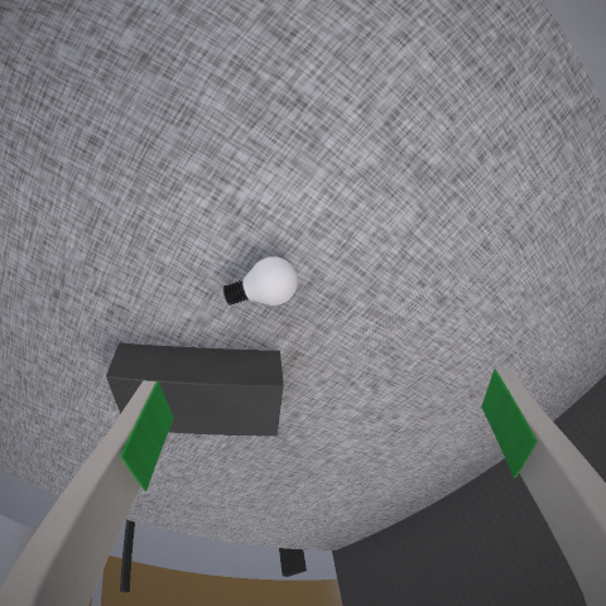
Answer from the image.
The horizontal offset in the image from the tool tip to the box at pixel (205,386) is 8.3 centimetres left.
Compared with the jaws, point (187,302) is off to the left.
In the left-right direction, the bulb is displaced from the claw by 3.4 centimetres left.
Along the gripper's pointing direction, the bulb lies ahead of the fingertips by 11.4 centimetres.
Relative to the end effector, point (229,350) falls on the left.
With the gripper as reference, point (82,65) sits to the left.
